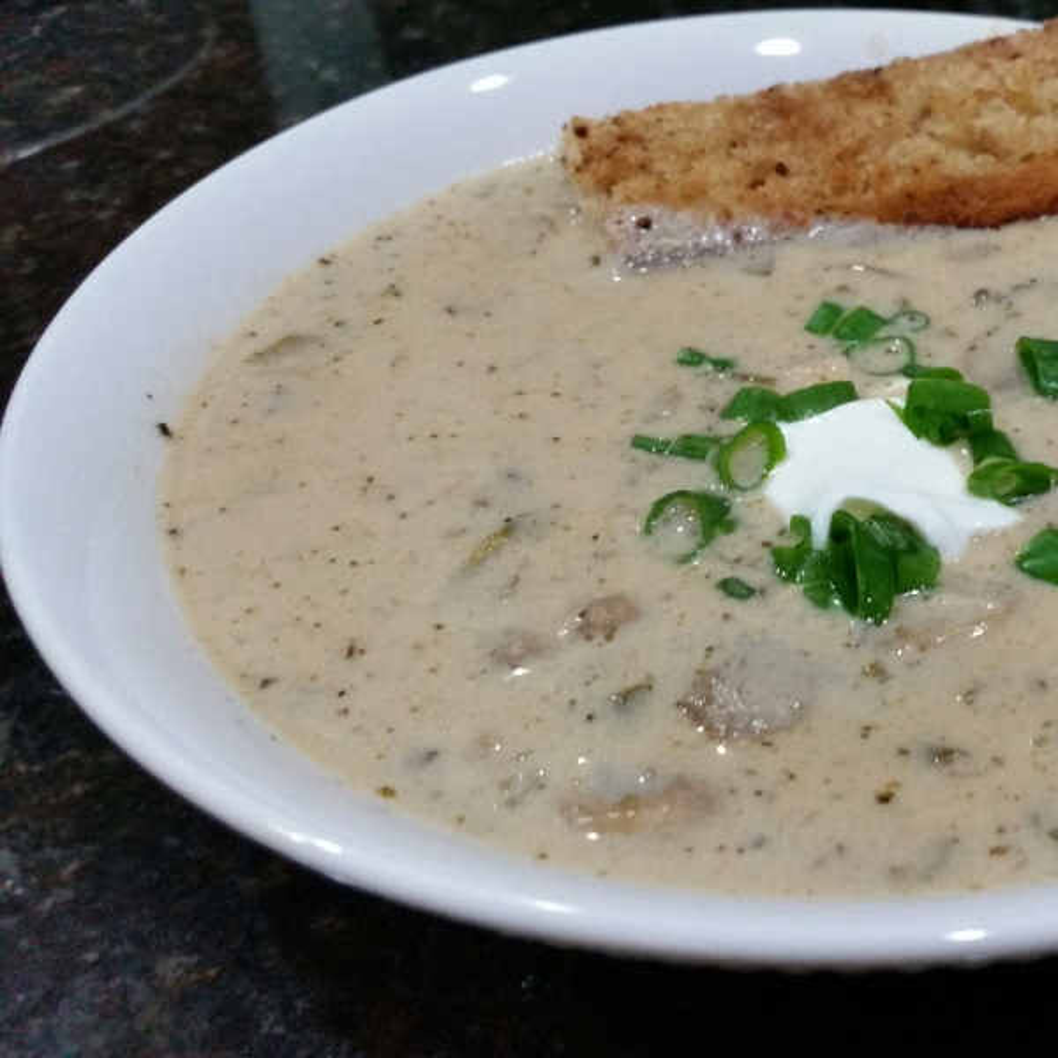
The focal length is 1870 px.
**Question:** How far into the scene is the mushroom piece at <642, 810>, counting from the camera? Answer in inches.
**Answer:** roughly 8.9in

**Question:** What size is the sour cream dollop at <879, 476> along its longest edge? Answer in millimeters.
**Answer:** roughly 35mm

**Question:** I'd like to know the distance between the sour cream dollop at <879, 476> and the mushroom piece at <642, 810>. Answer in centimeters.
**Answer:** roughly 6.7cm

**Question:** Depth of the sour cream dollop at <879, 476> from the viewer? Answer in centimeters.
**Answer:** roughly 26.5cm

